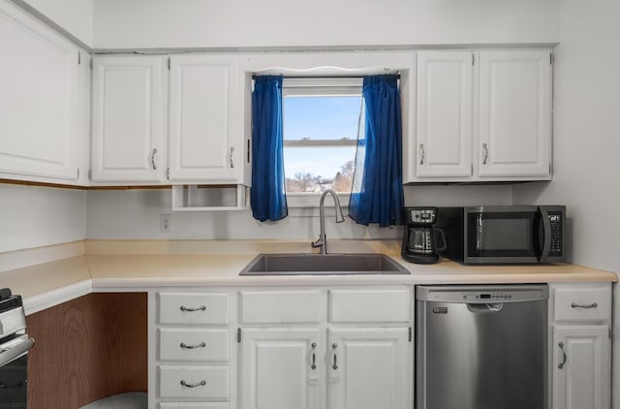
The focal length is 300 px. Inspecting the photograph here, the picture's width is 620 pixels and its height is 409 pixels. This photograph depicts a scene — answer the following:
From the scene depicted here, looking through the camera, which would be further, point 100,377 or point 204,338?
point 100,377

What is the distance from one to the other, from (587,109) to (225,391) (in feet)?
7.39

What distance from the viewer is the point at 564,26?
169 centimetres

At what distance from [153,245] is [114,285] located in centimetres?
70

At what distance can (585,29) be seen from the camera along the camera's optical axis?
1564 mm

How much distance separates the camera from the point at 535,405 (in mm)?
1396

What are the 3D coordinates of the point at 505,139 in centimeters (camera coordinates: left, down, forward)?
(-113, -38, 175)

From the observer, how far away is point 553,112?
1.75 metres

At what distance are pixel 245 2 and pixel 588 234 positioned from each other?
88.2 inches

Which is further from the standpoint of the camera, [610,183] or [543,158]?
[543,158]

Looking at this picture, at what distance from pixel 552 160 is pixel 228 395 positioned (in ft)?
7.05

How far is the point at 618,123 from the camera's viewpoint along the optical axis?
4.55 feet

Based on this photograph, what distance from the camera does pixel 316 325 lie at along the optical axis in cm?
139

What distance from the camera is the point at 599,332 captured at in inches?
55.3

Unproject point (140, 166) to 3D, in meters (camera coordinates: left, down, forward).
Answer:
(0.98, -0.22, 1.74)

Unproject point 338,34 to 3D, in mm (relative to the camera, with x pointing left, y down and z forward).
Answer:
(-165, -980, 1736)

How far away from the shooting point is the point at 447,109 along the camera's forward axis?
175cm

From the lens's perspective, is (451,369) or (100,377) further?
(100,377)

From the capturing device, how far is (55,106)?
1.52 m

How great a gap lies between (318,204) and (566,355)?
4.89 feet

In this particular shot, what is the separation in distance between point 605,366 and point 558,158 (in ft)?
3.51
